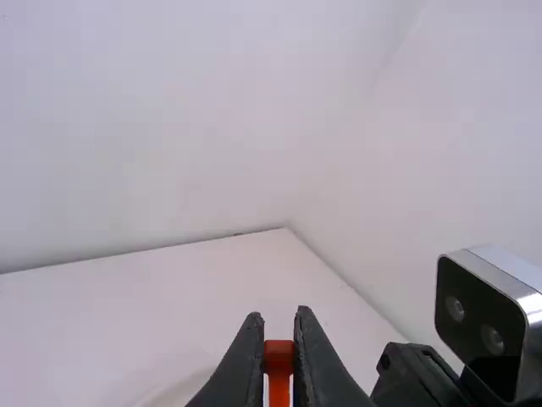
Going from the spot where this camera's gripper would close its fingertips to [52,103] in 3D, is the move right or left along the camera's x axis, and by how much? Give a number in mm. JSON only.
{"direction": "left", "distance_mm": 271}

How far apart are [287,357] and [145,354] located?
471mm

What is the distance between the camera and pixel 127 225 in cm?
59.9

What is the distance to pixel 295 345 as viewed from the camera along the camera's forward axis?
8.9cm

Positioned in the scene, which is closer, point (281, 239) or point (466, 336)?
point (466, 336)

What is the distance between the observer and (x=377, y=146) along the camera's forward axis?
91.6 cm

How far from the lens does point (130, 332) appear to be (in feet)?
1.60

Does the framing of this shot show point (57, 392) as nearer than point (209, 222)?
Yes

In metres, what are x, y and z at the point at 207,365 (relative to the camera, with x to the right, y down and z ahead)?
(-0.102, 0.230, 0.475)

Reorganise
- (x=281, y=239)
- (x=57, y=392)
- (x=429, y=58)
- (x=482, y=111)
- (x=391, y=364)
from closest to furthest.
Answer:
(x=391, y=364), (x=57, y=392), (x=482, y=111), (x=429, y=58), (x=281, y=239)

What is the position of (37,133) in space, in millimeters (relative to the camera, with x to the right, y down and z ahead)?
(-295, -90, 401)

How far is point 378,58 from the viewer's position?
85.8 cm

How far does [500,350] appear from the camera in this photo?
110 mm

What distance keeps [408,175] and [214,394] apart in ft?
2.96

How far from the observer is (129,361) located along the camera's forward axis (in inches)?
17.82

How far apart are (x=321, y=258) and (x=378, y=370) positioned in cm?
87.6

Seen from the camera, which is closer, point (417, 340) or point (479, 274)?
point (479, 274)

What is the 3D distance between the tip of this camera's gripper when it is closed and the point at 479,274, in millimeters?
74

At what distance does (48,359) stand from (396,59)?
3.131 ft

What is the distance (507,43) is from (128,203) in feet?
2.86

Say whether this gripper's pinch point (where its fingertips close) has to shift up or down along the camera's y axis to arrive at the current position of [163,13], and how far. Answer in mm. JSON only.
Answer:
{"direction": "up", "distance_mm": 280}

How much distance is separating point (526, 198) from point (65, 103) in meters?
0.89

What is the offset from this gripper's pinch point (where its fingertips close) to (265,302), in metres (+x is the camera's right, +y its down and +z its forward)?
(-0.028, 0.172, 0.622)

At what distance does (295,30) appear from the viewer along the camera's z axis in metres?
0.59

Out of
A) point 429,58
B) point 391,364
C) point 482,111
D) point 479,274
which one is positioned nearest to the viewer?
point 479,274

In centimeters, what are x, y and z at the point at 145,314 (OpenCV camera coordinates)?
(-21.5, 17.3, 53.0)

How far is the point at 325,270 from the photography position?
3.259 ft
